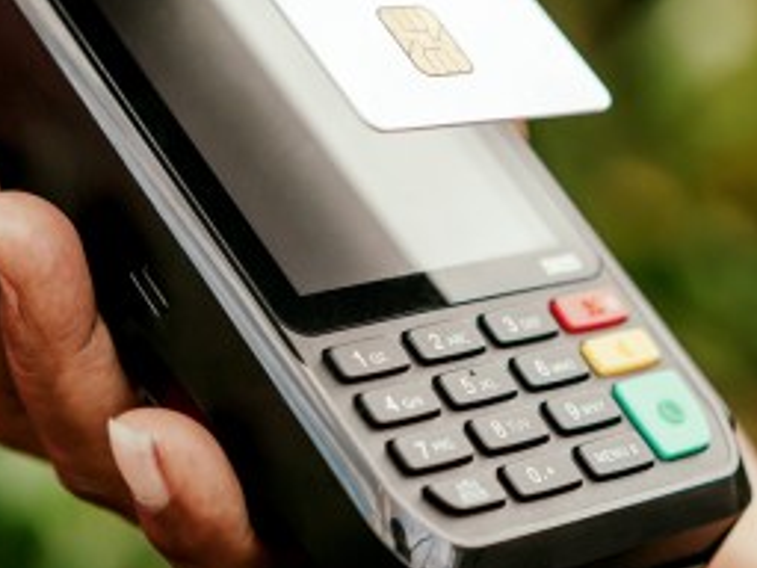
Checking: how far is the card machine screen at (314,140) from my camera right now? (Unit: cm) Number only.
=> 42.3
Tell me how far into the scene the payment terminal at (270,229) sits, measured from the camera. (Unit: cm) Number only.
=> 40.3
depth from camera for the terminal keypad at (521,400)
(Unit: cm) Number only.
=> 40.3
